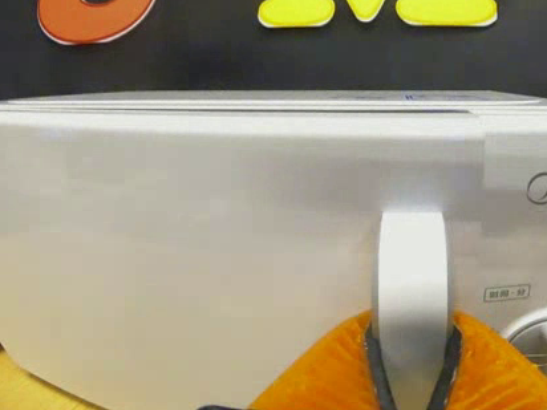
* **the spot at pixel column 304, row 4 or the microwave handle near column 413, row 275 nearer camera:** The microwave handle near column 413, row 275
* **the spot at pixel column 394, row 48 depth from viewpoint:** 50 centimetres
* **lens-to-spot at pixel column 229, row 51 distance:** 56 centimetres
